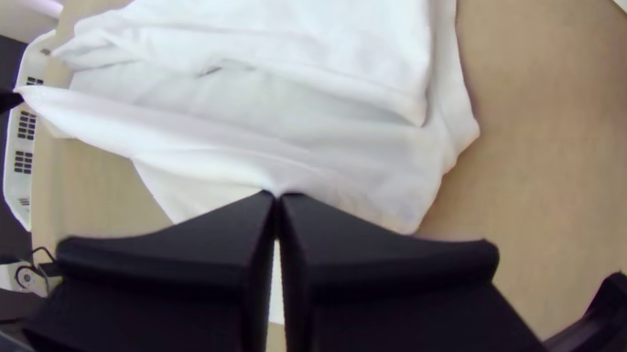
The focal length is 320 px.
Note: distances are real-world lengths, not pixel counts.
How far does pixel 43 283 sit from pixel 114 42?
440 mm

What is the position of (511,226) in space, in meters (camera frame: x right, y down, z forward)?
(0.139, 0.042, 0.189)

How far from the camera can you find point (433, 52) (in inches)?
7.60

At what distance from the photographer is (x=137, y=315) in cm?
3.5

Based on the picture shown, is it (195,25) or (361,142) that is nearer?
(361,142)

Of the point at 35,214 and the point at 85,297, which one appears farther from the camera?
the point at 35,214

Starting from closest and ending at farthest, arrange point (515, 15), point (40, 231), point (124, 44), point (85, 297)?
1. point (85, 297)
2. point (515, 15)
3. point (124, 44)
4. point (40, 231)

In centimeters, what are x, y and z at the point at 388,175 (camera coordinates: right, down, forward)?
(4.9, 0.0, 20.5)

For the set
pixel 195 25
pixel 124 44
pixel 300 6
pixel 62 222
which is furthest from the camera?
pixel 62 222

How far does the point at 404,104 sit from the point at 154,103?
0.26 m

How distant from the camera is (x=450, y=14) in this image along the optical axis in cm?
19.5

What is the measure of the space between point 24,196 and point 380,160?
3.752ft

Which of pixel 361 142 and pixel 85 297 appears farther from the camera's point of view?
pixel 361 142

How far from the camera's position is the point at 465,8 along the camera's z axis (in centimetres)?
19.4

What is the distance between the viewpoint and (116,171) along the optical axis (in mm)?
359

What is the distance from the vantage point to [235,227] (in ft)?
0.22

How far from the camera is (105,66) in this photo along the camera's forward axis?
36.1 cm

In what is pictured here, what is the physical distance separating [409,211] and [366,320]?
16.8 cm

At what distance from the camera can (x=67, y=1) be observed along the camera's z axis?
1.648 feet

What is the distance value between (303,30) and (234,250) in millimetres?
216

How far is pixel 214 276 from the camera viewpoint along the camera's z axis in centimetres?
3.9

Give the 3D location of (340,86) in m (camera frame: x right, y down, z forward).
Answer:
(0.020, -0.061, 0.211)

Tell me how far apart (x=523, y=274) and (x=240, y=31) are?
0.30 m
